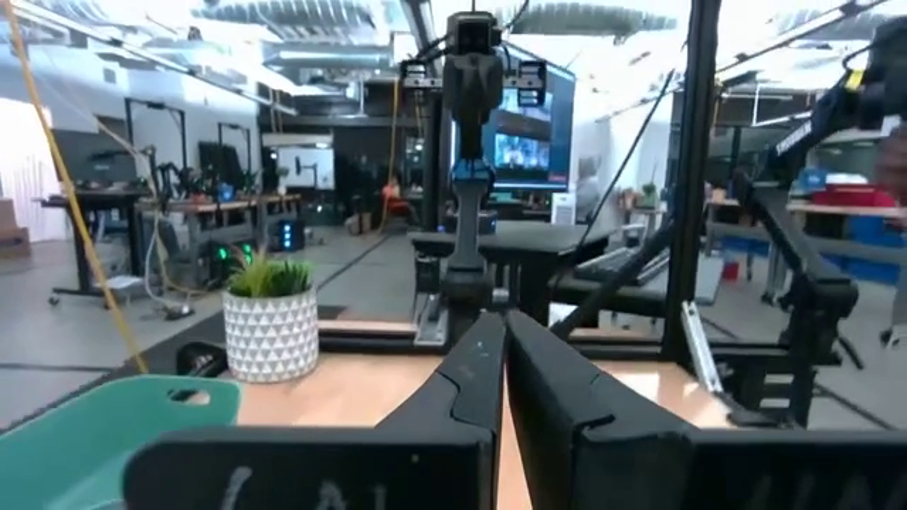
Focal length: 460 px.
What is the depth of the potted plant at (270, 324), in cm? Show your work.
Physical size ≈ 17.9 cm
Edges: (267, 256), (273, 381)
Size in the image = sqrt((273 - 267)^2 + (381 - 256)^2) = 125 px
Distance from the camera = focal length * physical size / size in the image = 460 * 17.9 / 125 = 65.9 cm
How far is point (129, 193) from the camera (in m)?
3.950
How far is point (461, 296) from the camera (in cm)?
77.1
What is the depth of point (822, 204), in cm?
390.9
